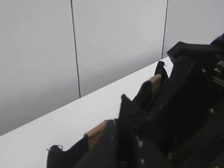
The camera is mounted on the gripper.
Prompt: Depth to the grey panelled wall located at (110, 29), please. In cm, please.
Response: 65.2

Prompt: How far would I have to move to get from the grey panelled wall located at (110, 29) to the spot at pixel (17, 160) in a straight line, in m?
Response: 0.421

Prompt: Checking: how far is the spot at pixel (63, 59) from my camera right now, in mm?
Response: 576

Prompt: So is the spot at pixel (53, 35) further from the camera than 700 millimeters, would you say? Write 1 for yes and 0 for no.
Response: 0

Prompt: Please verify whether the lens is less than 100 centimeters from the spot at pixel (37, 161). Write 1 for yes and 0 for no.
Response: 1

